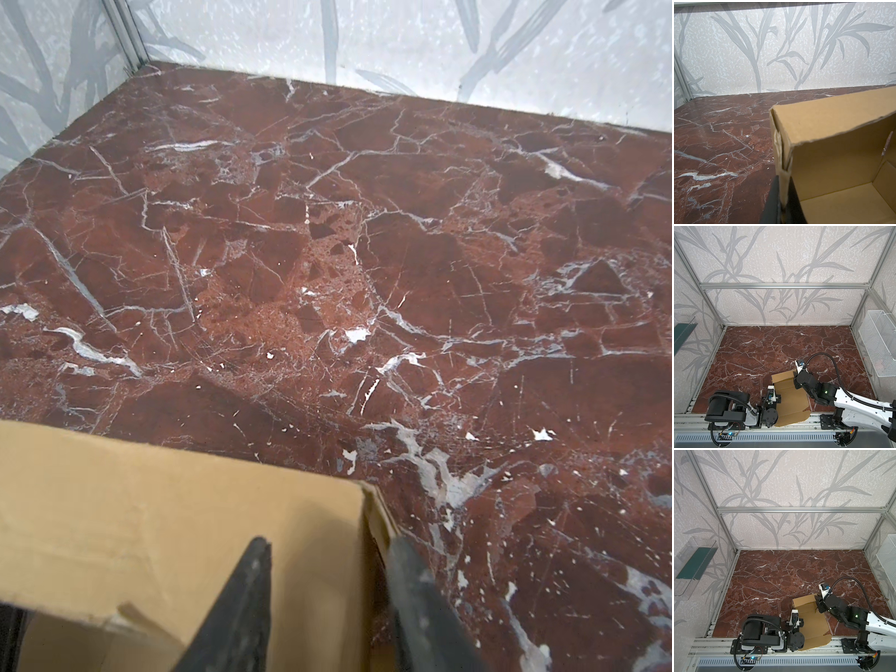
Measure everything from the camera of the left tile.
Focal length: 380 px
(1) How far laterally do the gripper fingers have to travel to be aligned with the box at [126, 522]? A rough figure will do.
Solution: left 0.06 m
(2) depth from camera for the box at [126, 522]
A rough figure will do.
Solution: ~0.12 m
